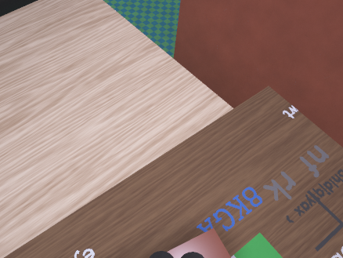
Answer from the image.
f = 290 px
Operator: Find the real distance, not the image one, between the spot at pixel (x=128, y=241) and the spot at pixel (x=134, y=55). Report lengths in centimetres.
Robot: 27.7 centimetres
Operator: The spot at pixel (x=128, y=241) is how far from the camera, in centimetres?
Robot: 29.3 centimetres
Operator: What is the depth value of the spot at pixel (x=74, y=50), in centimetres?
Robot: 44.2 centimetres
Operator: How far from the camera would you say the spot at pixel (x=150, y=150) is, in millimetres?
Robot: 357 millimetres
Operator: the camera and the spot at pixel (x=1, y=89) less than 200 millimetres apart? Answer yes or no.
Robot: No
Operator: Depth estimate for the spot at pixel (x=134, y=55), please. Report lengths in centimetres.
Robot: 44.6 centimetres
